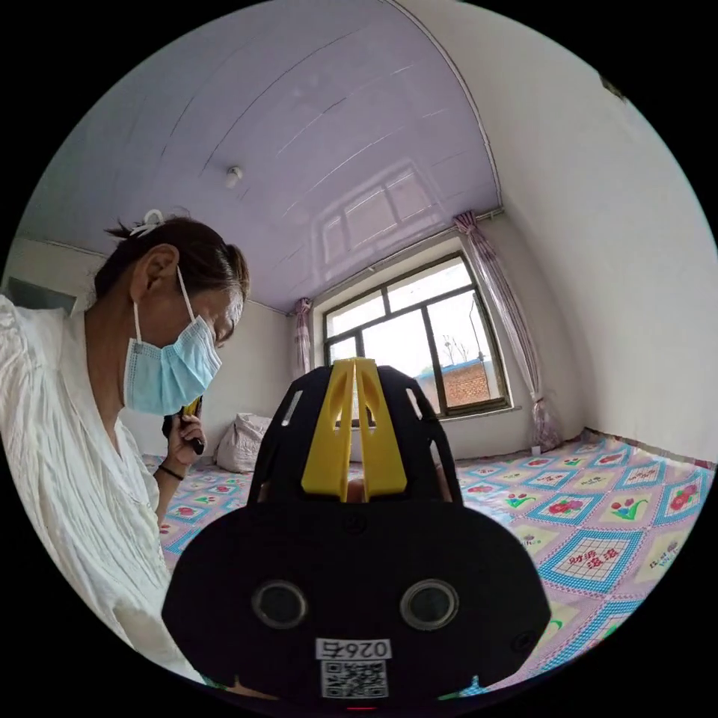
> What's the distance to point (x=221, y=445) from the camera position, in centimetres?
235.0 cm.
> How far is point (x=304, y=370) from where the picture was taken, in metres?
3.195 m.
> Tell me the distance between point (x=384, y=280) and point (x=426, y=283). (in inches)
26.9 in.
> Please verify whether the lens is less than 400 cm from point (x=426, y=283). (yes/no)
Yes.
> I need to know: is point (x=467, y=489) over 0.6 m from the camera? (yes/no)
Yes.
